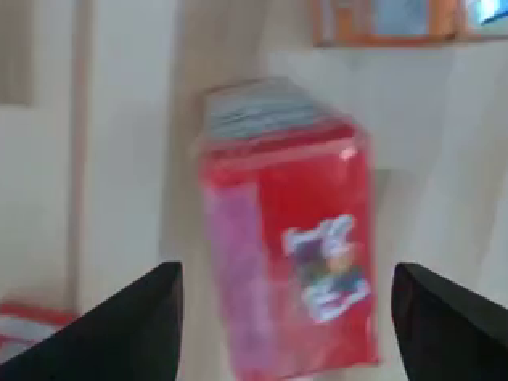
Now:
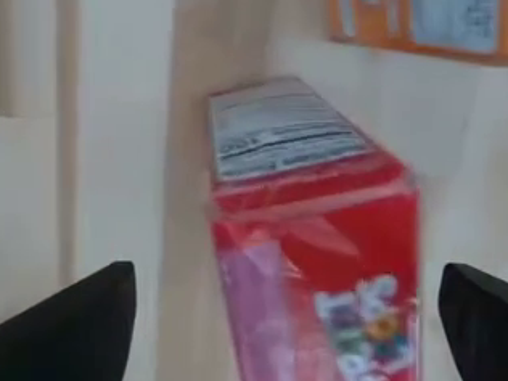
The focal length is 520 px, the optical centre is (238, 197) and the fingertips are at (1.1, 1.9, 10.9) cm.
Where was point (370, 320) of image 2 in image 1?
[331, 255]
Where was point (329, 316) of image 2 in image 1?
[296, 251]
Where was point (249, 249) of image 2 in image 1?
[230, 193]
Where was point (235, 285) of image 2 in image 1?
[217, 224]
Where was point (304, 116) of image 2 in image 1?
[285, 99]
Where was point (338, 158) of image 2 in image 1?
[307, 123]
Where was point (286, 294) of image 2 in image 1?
[260, 232]
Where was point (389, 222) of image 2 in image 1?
[347, 171]
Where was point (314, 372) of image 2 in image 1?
[284, 302]
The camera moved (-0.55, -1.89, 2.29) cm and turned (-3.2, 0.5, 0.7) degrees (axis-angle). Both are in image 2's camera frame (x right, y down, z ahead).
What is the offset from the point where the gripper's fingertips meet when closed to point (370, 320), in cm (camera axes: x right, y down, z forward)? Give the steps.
Same point in image 1: (331, 255)
Lens distortion: small
Corrected for the turn = (331, 255) rotated by (3.2, -0.5, -0.7) degrees = (326, 225)
Parallax in y = 225 − 320 = -95 px
Pixels from centre = 225 − 197 = 28 px
Depth = (focal length × move down − pixels from centre × move ahead) ÷ parallax = (520 × (-1.89) − 28 × 2.29) ÷ (-95) = (-982.8 − 64.12) ÷ (-95) = -1046.92 ÷ (-95) = 11.0 cm
Right of the camera = (x − centre x) × depth ÷ focal length = (370 − 238) × 11.0 ÷ 520 = 2.8 cm
Down from the camera = (y − centre y) × depth ÷ focal length = (320 − 197) × 11.0 ÷ 520 = 2.6 cm
Offset = (right, down, depth) − fingertips = (2.8, 2.6, 11.0) − (1.1, 1.9, 10.9) = (1.7, 0.7, 0.1) cm
Would closing now pinch that exact spot? yes
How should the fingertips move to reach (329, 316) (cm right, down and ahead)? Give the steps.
Same point in image 1: (296, 251)
Lens distortion: small
Corrected for the turn = (296, 251) rotated by (3.2, -0.5, -0.7) degrees = (292, 221)
Parallax in y = 221 − 316 = -95 px
Pixels from centre = 221 − 197 = 24 px
Depth = (focal length × move down − pixels from centre × move ahead) ÷ parallax = (520 × (-1.89) − 24 × 2.29) ÷ (-95) = (-982.8 − 54.96) ÷ (-95) = -1037.76 ÷ (-95) = 10.9 cm
Right of the camera = (x − centre x) × depth ÷ focal length = (329 − 238) × 10.9 ÷ 520 = 1.9 cm
Down from the camera = (y − centre y) × depth ÷ focal length = (316 − 197) × 10.9 ÷ 520 = 2.5 cm
Offset = (right, down, depth) − fingertips = (1.9, 2.5, 10.9) − (1.1, 1.9, 10.9) = (0.8, 0.6, 0.0) cm
Would closing now pinch that exact spot? yes
